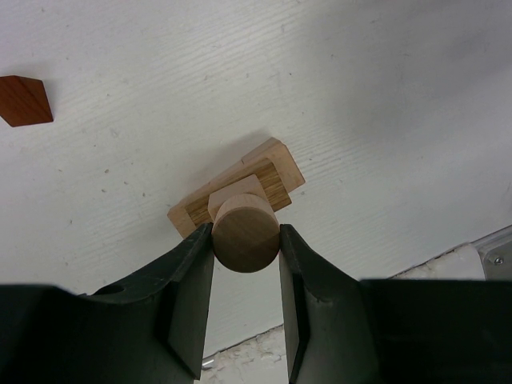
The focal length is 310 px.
Left or right of the claw is the dark reddish-brown block at (24, 100)? Left.
Ignoring left-right and up-down, how far ahead of the fingers along the gripper's pointing direction is the dark reddish-brown block at (24, 100)? 4.0 inches.
Please estimate the fingertips' distance from the round wooden block at (246, 226). 0.8 inches.
